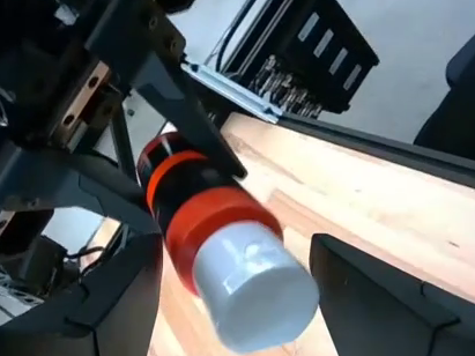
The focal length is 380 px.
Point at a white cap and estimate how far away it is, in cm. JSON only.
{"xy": [255, 287], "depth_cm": 8.0}
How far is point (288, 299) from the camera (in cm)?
8.3
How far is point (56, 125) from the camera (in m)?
0.16
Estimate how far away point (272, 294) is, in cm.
8.1
